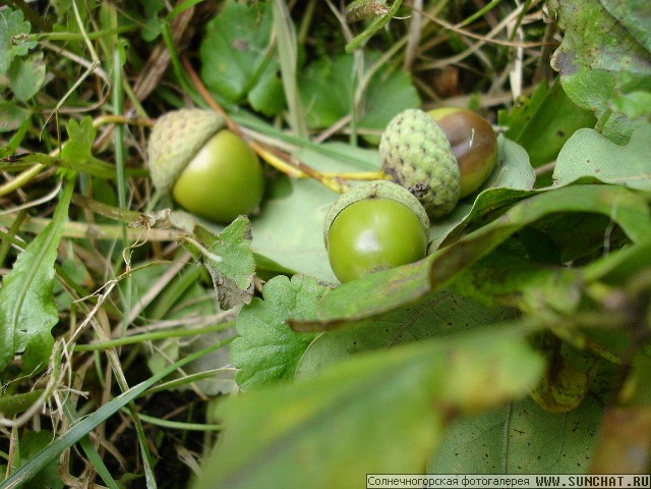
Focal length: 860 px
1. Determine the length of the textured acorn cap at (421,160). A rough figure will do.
19 millimeters.
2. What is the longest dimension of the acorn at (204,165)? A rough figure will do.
25 millimeters.
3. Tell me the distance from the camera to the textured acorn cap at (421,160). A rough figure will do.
150 millimeters.
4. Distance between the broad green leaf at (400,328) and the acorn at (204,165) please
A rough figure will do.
51 millimeters.
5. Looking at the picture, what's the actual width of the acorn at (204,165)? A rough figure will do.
16 millimeters.
